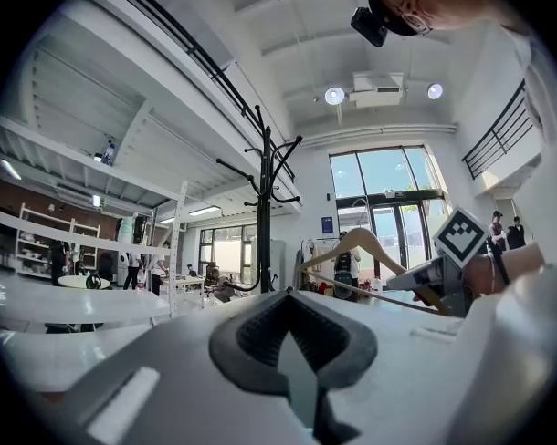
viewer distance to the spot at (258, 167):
195 centimetres.
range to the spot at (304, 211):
389 centimetres.
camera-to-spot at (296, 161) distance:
432 centimetres.
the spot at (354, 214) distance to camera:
349 centimetres.
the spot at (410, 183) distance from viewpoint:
296 centimetres.
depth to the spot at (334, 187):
381 centimetres.
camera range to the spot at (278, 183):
258 centimetres.
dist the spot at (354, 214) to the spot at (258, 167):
291 centimetres.
